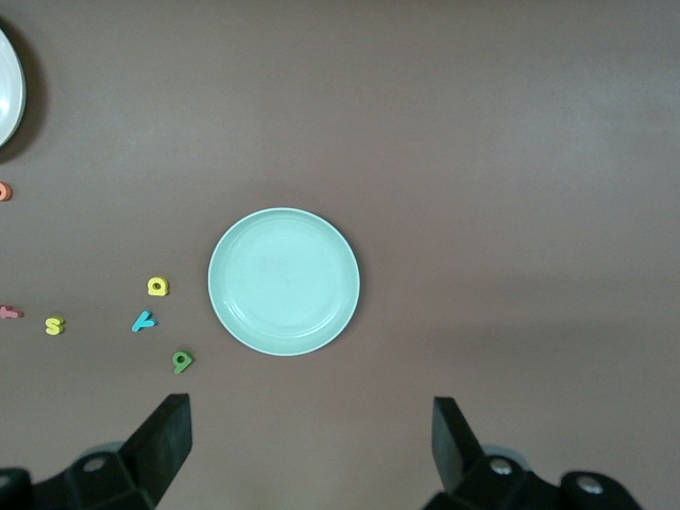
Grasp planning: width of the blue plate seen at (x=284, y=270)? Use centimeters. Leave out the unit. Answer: 19.7
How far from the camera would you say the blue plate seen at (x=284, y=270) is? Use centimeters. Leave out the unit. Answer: 55.4
